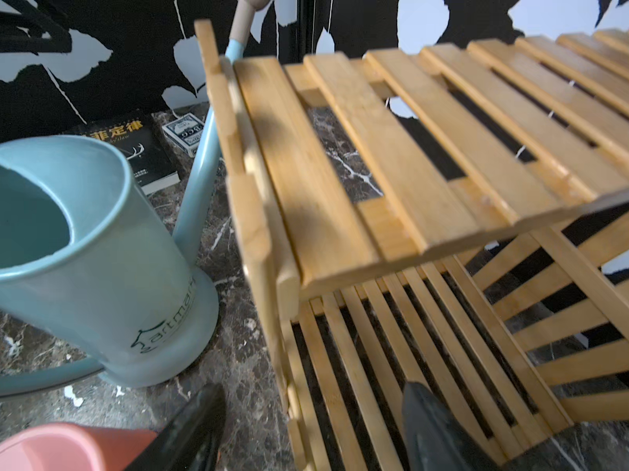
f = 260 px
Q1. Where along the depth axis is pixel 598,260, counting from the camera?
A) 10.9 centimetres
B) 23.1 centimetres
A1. B

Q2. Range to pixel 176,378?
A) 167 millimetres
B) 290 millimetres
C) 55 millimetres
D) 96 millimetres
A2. B

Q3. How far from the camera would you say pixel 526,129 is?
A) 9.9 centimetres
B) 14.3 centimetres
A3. A

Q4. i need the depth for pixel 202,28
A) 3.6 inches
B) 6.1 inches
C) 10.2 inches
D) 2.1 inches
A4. A

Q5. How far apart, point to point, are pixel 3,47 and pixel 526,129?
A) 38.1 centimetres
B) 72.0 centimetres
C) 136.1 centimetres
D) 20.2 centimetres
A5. A

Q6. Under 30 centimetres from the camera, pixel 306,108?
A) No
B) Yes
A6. B

